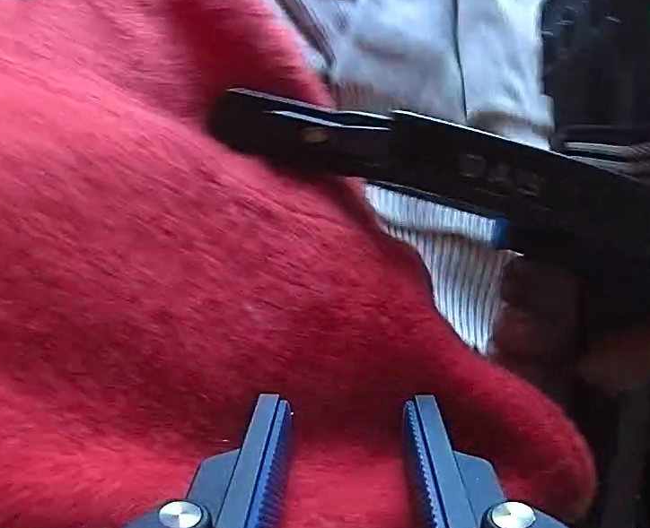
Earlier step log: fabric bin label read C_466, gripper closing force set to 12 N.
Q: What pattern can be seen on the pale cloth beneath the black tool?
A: Thin vertical stripes
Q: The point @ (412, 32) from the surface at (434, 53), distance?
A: 1.9 cm
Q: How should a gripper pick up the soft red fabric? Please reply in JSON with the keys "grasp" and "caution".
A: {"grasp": "pinch a raised fold between the two jaws and lift slowly", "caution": "avoid snagging the fabric or catching the cloth next to it"}
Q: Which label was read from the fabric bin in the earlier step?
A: C_466
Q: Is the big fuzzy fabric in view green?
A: No, it's red.
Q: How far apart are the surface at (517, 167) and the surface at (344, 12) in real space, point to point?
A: 24.4 cm
